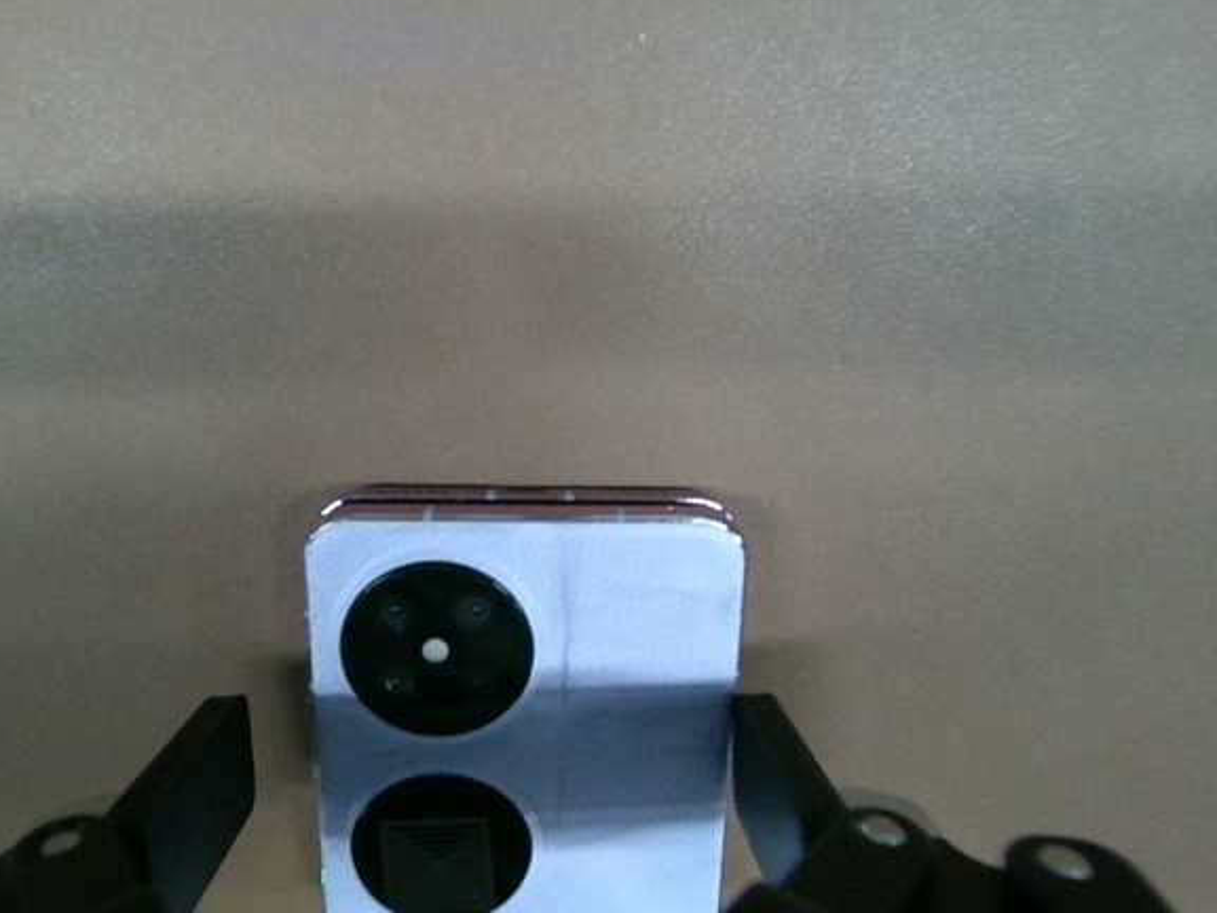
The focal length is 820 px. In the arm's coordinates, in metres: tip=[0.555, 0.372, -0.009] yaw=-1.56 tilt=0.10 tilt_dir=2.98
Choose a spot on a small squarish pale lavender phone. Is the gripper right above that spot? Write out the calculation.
Small squarish pale lavender phone: at (518, 725)
Where the gripper would land: (492, 706)
Gap right in the image ≈ 0.007 m
Gap up in the image ≈ 0.013 m, ignoring height (the point only appears below the landing spot because of the viewpoint)
Image right, in the arm's axes = (cos(yaw), sin(yaw)) = (cos(-1.56), sin(-1.56)) = (0.011, -1.000)
Image up, in the arm's axes = (-sin(yaw), cos(yaw)) = (1.000, 0.011)
Move = gap right × image right + gap up × image up = 0.007 × (0.011, -1.000) + 0.013 × (1.000, 0.011) = (0.013, -0.007) m
New position = tip + move = (0.555, 0.372) + (0.013, -0.007) = (0.568, 0.365) m
Length of the move = √(0.013² + (-0.007)²) = 0.015 m
Lined up (within 0.02 m)? 0.015 < 0.02, so yes
